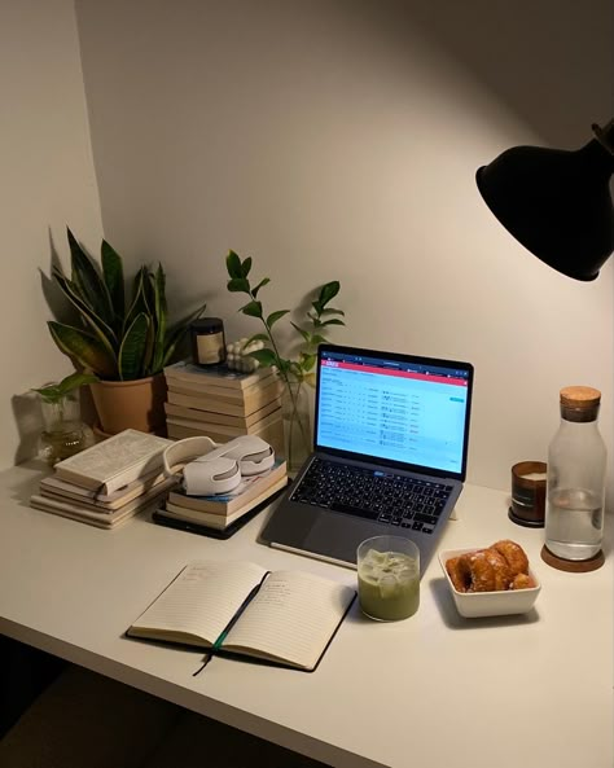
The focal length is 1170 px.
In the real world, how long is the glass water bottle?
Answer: I make the glass water bottle about 0.2 m.
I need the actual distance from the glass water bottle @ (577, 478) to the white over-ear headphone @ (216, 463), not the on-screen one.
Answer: About 0.5 m apart.
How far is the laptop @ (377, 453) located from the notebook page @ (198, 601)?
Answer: ~0.4 m
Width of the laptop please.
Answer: Close to 0.3 m.
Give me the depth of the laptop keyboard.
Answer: I'd estimate 1.6 m.
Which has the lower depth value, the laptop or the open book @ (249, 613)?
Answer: the open book
